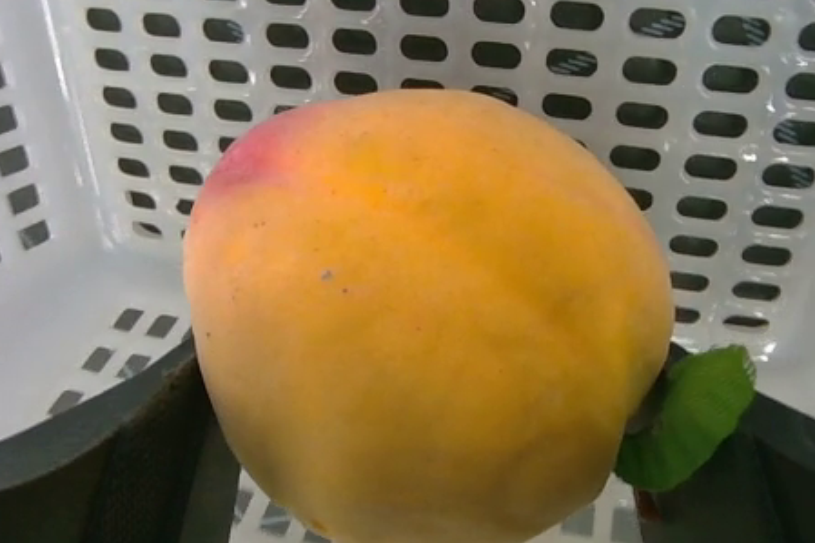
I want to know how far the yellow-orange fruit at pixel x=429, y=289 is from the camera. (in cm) Roughly 9.1 cm.
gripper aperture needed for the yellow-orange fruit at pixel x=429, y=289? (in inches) About 2.8 in across.
